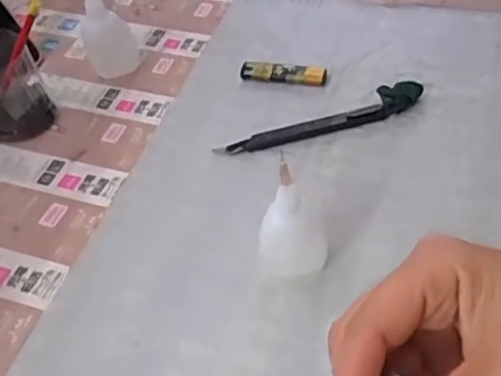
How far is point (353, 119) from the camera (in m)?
0.514
